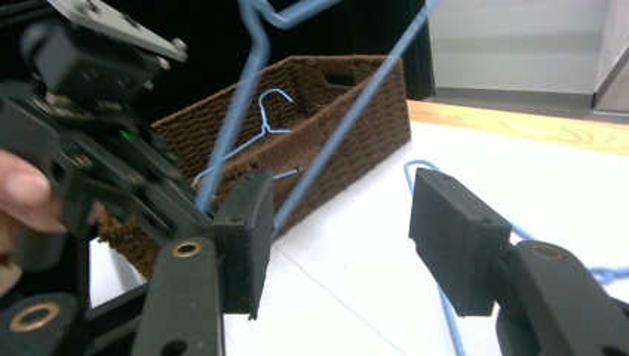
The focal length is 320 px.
Measured from the camera, pixel (28, 103) is 0.153 m away.
The vector from pixel (338, 111) to the basket at (349, 104) has a length of 0.017 m.
The range from the camera to the basket at (349, 104) is 0.375 m.
From the camera's viewpoint, the closer of pixel (37, 241) and pixel (241, 214) is pixel (241, 214).
